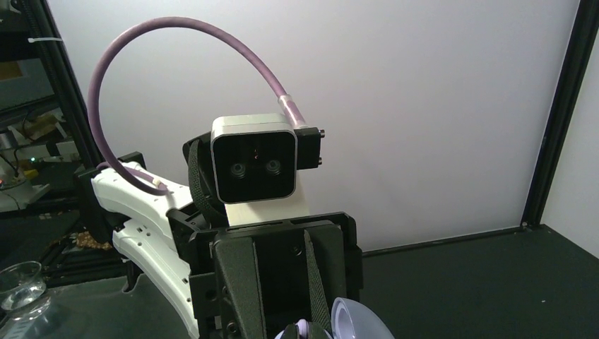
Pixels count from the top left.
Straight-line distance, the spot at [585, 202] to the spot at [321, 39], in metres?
Roughly 0.680 metres.
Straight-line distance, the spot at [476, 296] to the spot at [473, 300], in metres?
Roughly 0.012 metres.
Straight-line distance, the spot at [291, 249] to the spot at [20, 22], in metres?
Roughly 0.733 metres.
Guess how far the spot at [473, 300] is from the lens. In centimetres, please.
Roughly 57.4 centimetres.
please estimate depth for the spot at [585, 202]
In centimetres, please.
Roughly 67.2 centimetres.
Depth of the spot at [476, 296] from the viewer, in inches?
Roughly 22.9 inches.
